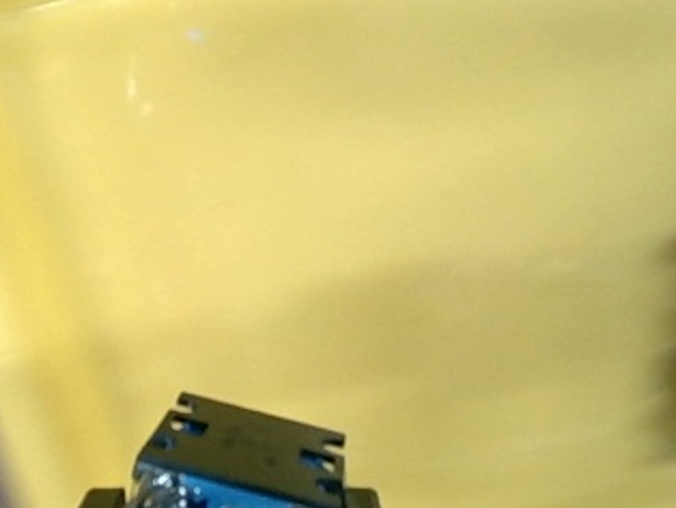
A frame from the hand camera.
Query: How far apart, point to point, are point column 395, row 291 and the spot near column 306, row 145?
Result: ~5.3 centimetres.
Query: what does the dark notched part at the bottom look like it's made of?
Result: black plastic, or maybe painted metal
Query: What's the camera's distance to the spot near column 306, row 145?
Result: ~23.8 centimetres.
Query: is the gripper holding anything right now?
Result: nothing that can be seen
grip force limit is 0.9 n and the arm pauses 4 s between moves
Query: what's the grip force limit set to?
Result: the grip force limit is 0.9 n.
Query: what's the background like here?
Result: a plain, shiny yellow surface
Query: Estimate how far from the lens point column 199, row 494 is.
Result: ~13.1 centimetres.
